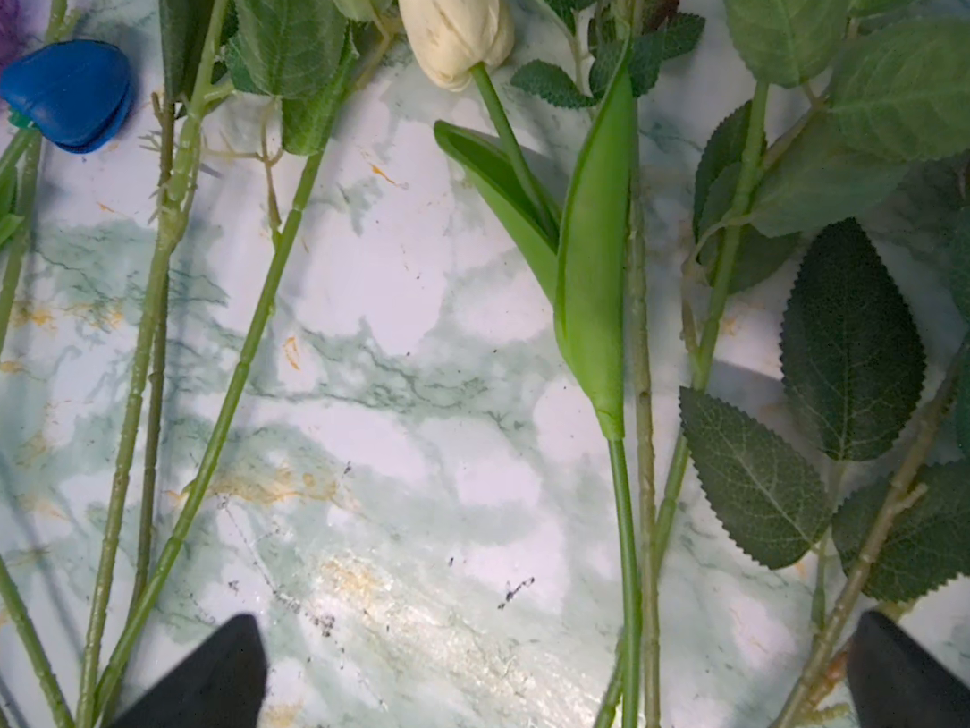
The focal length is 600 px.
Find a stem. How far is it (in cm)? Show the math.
Pixel: (480, 73)
Edges: (474, 66), (556, 237)
Size in pixels = sqrt((556 - 474)^2 + (237 - 66)^2) = 190 px
Physical size: about 6.2 cm
Depth = focal length * physical size / size in pixels = 600 * 6.2 / 190 = 19.6 cm
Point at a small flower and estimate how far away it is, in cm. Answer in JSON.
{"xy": [456, 13], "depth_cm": 19.1}
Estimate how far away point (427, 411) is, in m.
0.215
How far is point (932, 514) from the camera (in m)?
0.165
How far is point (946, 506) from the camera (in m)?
0.164
